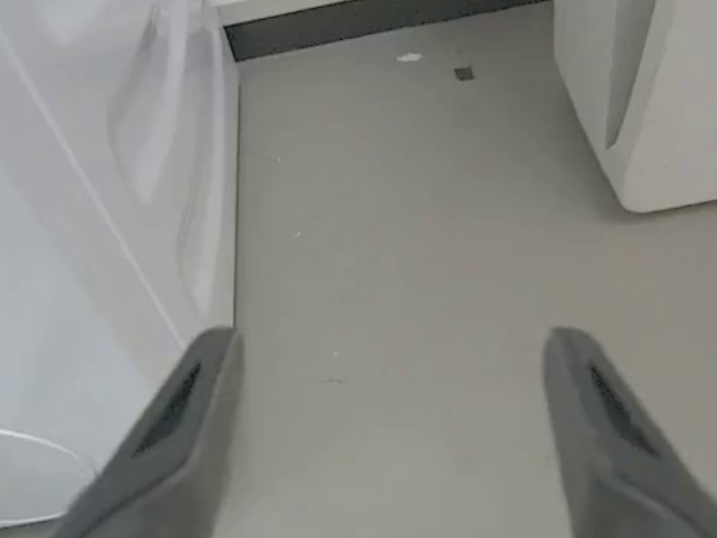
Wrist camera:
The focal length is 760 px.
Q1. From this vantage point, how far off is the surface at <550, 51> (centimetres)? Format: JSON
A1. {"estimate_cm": 73.0}

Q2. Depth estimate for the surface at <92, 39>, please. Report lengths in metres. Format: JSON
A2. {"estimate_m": 0.378}

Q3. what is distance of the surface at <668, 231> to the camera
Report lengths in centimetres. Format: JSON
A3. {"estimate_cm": 55.7}

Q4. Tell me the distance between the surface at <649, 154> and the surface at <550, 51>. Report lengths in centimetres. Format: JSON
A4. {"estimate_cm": 25.6}

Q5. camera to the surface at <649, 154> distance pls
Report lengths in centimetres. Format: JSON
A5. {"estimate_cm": 50.9}

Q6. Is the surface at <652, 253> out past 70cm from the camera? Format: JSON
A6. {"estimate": false}

